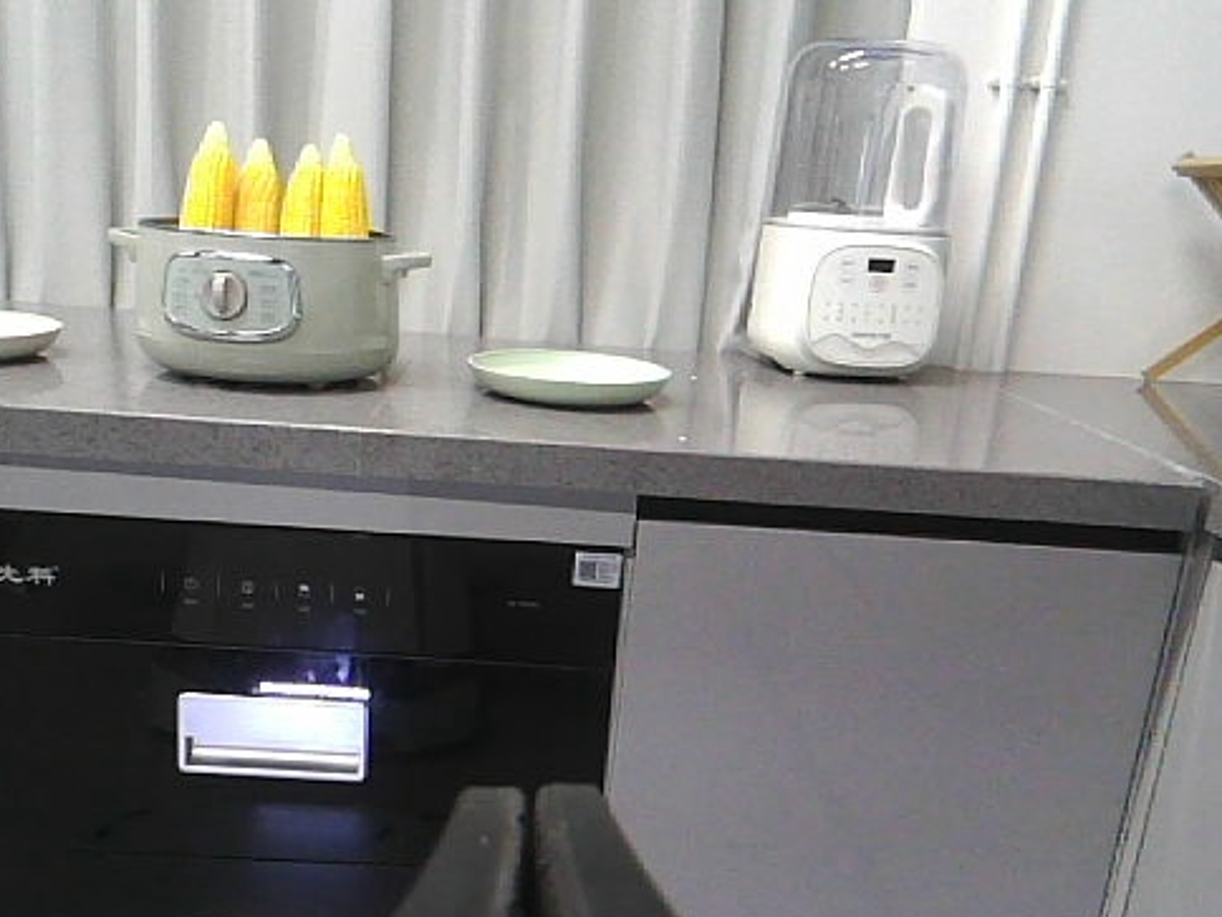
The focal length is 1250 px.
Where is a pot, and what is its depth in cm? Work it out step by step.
Pixel: (236, 304)
Endpoints: (138, 295), (395, 313)
Size in the image = √((395 - 138)² + (313 - 295)²) = 258 px
Real size ≈ 22.9 cm
Depth = focal length · real size / size in the image = 1250 · 22.9 / 258 = 110.9 cm
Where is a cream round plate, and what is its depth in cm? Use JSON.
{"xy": [16, 339], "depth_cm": 115.1}
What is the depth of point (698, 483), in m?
1.015
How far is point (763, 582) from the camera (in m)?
1.049
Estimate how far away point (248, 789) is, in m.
1.116
